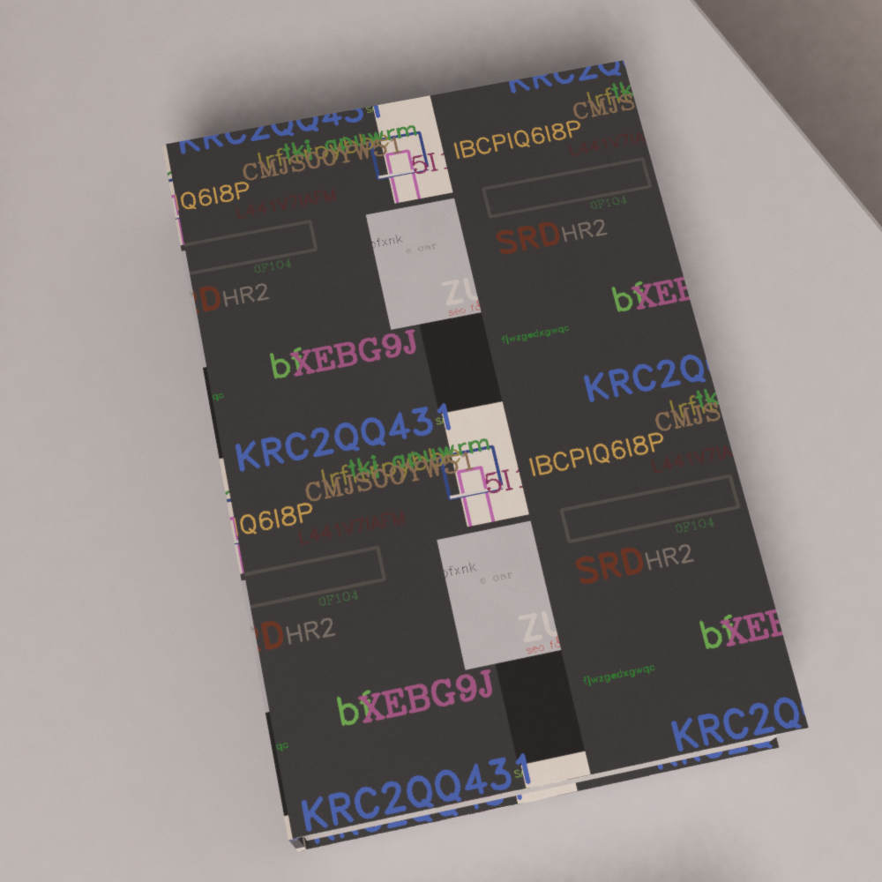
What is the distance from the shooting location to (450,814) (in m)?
0.409

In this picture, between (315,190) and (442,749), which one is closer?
(442,749)

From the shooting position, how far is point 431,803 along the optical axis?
378 millimetres

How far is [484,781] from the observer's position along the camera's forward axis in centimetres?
38.0

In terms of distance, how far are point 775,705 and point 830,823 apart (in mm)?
45

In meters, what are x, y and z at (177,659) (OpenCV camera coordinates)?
(-0.065, 0.054, 0.421)

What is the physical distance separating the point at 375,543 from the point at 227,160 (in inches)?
4.14

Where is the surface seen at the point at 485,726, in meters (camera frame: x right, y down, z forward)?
(0.010, 0.064, 0.383)

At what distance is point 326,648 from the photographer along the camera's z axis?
0.388 metres

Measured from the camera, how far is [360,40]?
0.475 metres

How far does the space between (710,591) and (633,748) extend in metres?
0.041

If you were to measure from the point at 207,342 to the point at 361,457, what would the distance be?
0.047 meters

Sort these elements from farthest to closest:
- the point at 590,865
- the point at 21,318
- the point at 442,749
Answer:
the point at 21,318, the point at 590,865, the point at 442,749

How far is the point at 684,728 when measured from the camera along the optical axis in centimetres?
38.4

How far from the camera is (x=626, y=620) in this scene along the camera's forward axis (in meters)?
0.391

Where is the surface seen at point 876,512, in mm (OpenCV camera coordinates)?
(111, 18, 435)

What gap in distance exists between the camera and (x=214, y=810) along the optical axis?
410 millimetres

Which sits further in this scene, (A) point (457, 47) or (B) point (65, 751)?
(A) point (457, 47)

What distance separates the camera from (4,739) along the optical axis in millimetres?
415

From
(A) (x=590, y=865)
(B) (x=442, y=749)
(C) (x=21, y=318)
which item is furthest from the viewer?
(C) (x=21, y=318)

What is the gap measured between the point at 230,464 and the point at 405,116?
0.328 ft

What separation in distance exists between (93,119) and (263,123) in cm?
4.6

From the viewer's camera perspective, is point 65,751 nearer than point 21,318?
Yes
